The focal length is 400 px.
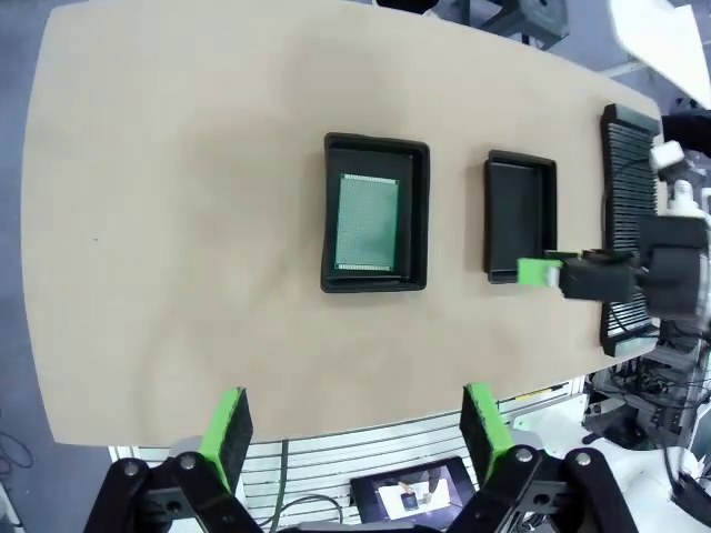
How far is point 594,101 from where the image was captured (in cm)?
62.2

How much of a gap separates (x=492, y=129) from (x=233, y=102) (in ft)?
1.22

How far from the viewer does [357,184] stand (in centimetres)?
49.8

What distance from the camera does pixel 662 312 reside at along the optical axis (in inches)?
10.32

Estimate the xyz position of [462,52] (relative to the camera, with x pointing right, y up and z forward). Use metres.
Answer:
(0.160, 0.328, 0.526)

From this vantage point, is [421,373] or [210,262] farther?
[421,373]

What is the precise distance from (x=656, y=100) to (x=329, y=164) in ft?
9.18

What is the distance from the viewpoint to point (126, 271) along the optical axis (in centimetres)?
42.2

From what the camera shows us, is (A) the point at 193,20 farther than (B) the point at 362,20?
No

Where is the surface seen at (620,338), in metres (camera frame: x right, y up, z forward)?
(0.514, -0.130, 0.657)

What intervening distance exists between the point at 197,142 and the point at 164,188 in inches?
2.58

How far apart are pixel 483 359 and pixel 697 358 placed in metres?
1.46

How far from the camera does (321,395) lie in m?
0.52

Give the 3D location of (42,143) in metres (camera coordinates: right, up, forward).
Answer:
(-0.384, 0.157, 0.365)

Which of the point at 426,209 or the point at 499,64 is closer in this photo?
the point at 426,209

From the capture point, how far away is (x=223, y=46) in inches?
16.72

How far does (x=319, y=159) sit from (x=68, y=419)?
0.48 m

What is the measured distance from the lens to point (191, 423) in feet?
1.53

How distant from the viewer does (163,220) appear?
43.1cm

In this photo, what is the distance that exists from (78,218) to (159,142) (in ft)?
0.44

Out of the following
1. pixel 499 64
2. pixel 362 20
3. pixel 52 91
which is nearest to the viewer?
pixel 52 91

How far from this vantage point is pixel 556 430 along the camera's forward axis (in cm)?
78.2

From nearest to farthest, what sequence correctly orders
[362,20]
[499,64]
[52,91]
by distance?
1. [52,91]
2. [362,20]
3. [499,64]
